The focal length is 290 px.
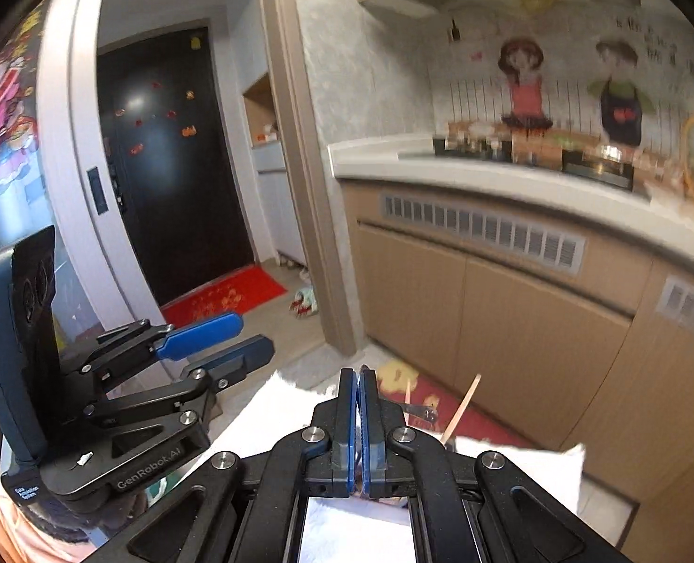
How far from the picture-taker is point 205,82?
1.661 meters

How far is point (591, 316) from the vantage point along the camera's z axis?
0.439m

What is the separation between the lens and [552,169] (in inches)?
21.04

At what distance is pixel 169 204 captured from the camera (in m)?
1.881

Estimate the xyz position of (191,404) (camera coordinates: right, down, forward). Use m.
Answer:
(-0.070, 0.053, 0.107)

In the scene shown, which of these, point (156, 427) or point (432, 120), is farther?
point (432, 120)

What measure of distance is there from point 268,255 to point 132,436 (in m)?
2.434

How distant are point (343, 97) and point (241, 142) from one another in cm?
138.3

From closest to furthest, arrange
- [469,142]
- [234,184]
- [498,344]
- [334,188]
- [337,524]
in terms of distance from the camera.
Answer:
[337,524] < [498,344] < [469,142] < [334,188] < [234,184]

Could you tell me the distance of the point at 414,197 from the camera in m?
0.748

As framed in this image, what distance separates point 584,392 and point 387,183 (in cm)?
78.6

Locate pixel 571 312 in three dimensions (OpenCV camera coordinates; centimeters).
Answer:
(48.0, 5.8, 48.2)

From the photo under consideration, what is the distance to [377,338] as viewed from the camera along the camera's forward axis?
1247 millimetres

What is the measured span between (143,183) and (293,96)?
1645mm

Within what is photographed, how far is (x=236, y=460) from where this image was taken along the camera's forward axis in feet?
0.207

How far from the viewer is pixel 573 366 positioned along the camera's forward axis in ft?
1.654

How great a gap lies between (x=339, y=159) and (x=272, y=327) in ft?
3.460

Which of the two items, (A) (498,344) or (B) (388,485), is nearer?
(B) (388,485)

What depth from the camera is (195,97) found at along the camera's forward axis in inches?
65.99

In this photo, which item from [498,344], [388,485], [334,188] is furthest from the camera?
[334,188]

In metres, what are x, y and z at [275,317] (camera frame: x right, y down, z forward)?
(-0.432, 0.213, 1.709)

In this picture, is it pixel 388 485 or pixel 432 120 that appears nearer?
pixel 388 485
